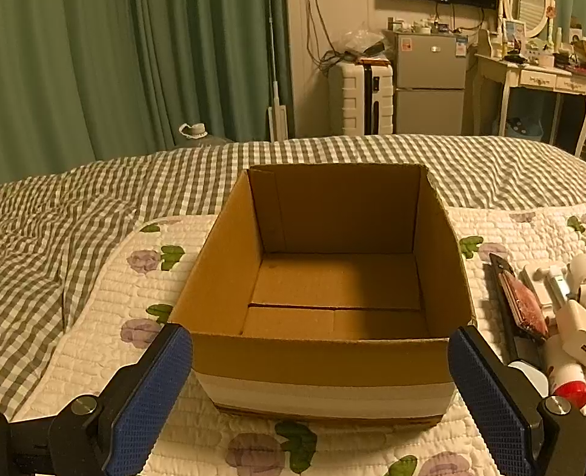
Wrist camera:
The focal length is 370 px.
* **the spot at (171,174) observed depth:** 2 ft
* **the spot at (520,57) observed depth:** 5 ft
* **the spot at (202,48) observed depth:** 7 ft
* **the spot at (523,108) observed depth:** 7 ft
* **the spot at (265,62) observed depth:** 7 ft
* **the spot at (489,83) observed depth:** 6 ft
